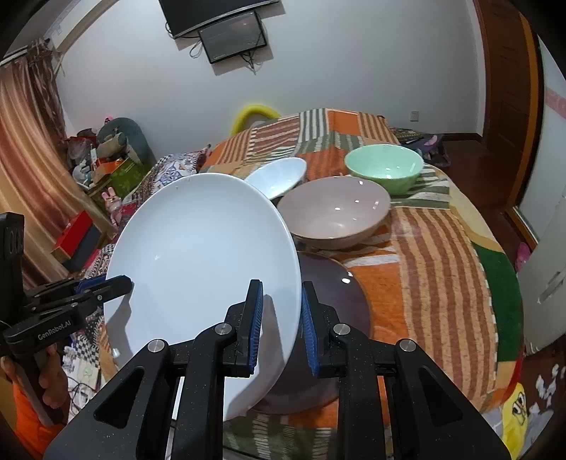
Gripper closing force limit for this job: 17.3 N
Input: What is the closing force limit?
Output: 17.3 N
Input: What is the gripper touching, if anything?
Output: The gripper appears to be at the large white bowl in front of it.
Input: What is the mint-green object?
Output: A bowl
Input: Depth estimate for the spot near (332, 283), please. Report lengths in centimeters. Answer in JSON.
Output: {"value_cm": 23}
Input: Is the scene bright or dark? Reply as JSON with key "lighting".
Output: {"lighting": "bright"}
